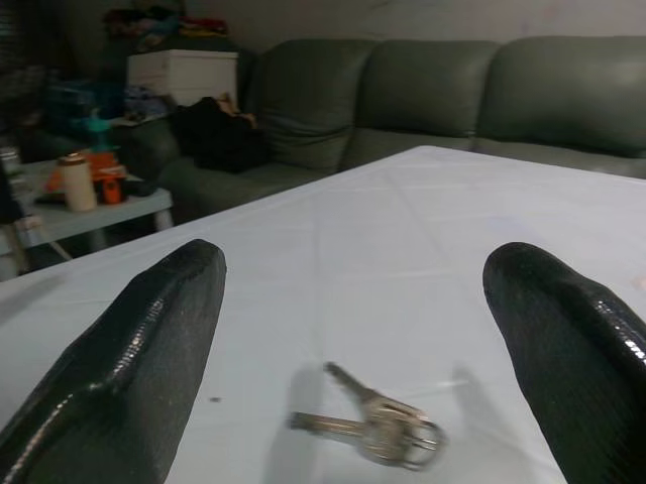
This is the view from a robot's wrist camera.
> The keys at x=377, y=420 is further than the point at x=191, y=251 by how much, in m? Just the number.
0.105
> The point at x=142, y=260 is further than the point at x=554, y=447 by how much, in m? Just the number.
0.256
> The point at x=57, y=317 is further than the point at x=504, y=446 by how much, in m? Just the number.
0.075
